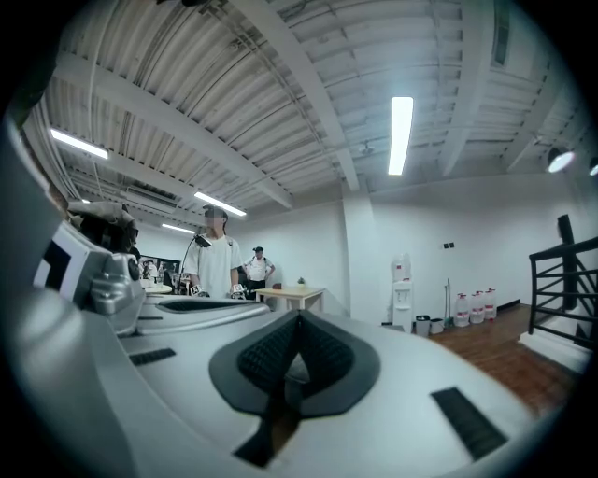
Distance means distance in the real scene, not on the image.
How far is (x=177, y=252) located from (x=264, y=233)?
169.96 inches

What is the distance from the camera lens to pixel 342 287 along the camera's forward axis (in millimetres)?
2733

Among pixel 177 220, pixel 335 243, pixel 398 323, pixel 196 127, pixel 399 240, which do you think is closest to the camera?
pixel 196 127

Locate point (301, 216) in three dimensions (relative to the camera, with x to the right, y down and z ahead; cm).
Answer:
(7.1, -53.3, 344.1)

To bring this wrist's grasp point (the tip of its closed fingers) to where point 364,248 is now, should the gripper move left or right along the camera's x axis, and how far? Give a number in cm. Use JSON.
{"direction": "right", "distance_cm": 122.0}

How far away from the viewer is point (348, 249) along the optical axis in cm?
256.3

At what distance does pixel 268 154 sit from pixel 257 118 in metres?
0.721

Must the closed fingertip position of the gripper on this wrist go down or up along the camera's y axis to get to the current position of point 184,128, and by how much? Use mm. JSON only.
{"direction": "up", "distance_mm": 1527}

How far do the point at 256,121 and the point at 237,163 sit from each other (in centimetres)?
77.3

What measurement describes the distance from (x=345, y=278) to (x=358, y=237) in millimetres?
882

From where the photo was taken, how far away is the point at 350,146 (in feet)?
5.226

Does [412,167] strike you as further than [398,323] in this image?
Yes

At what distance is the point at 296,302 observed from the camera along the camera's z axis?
3157mm

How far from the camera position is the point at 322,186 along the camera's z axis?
10.573 ft

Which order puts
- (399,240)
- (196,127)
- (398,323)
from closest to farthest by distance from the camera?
(196,127), (398,323), (399,240)

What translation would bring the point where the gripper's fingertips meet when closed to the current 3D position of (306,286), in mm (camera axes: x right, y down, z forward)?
(199, 1048, 2986)

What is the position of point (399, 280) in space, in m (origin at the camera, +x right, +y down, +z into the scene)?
(1.699, 0.723, 2.021)

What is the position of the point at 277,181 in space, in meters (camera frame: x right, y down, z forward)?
(-0.456, -1.253, 2.998)

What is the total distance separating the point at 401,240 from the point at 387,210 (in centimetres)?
64.6

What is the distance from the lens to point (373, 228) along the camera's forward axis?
2415mm

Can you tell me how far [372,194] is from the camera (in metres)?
2.691

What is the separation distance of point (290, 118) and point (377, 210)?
2258 mm

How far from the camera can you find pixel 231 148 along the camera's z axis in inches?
77.79

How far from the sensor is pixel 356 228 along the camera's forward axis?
8.419 feet

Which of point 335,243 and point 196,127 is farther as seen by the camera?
point 335,243

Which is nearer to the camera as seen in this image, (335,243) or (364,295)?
(364,295)

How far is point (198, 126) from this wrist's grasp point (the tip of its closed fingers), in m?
2.560
